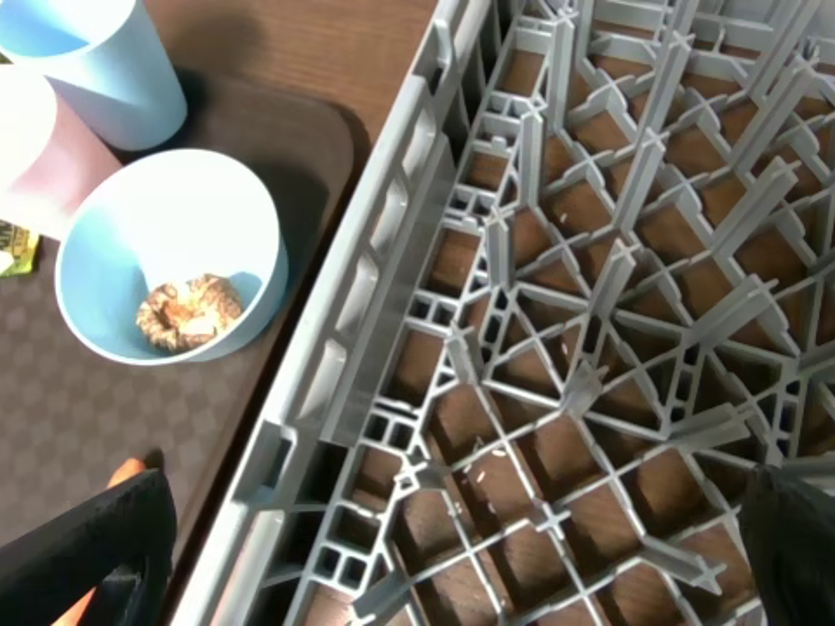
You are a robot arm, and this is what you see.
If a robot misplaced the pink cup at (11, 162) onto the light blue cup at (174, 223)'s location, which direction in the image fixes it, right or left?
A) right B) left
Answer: B
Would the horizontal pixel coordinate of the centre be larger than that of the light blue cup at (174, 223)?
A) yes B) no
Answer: A
